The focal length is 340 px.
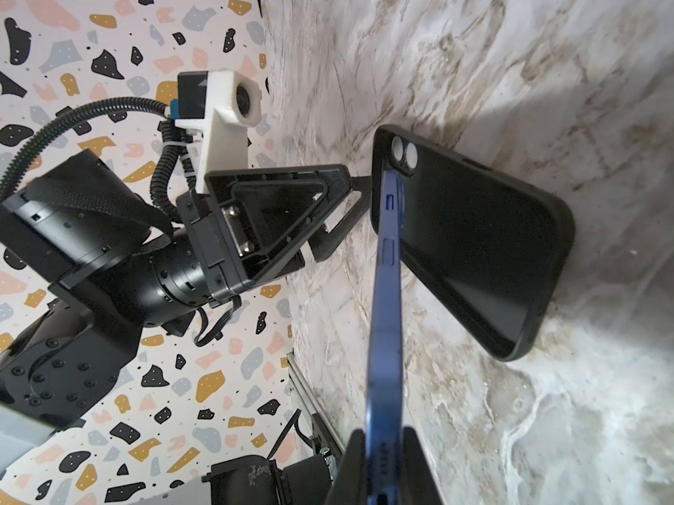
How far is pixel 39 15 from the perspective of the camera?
58.1cm

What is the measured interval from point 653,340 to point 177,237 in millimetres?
263

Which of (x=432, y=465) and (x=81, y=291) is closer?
(x=432, y=465)

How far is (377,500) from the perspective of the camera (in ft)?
0.24

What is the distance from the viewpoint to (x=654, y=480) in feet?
0.32

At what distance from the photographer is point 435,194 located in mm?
182

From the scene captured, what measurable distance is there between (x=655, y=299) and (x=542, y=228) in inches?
1.58

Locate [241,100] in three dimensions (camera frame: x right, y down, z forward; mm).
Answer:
(-64, -99, 251)

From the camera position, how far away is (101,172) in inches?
9.80

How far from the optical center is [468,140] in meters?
0.16

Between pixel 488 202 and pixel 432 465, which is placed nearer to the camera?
pixel 488 202

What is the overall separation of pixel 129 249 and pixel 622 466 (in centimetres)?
28.9

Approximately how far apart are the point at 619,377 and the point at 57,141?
0.75m

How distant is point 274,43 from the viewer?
21.39 inches

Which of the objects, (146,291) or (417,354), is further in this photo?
(146,291)

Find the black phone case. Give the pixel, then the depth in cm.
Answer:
(478, 243), 15.4 cm

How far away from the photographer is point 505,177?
13.8cm

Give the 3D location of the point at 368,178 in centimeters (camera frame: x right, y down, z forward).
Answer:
(2.6, -5.3, 26.1)
